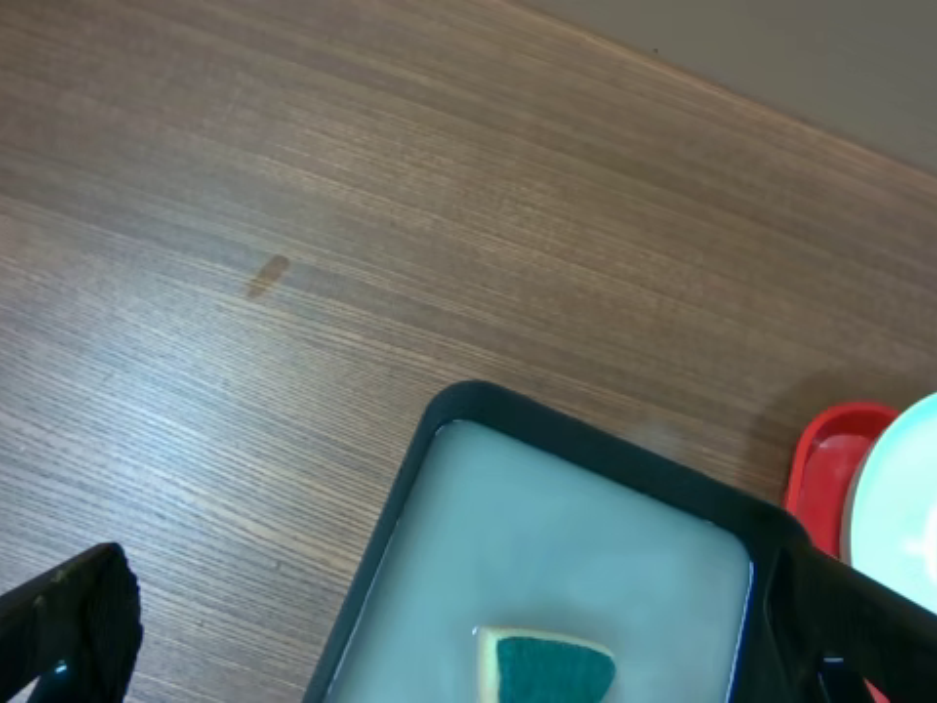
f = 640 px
Along the tool's pointing axis, how far past the tip is the tray at (x=610, y=528)? 168mm
The tray at (x=610, y=528) sideways from the fingers: how far? 76mm to the right
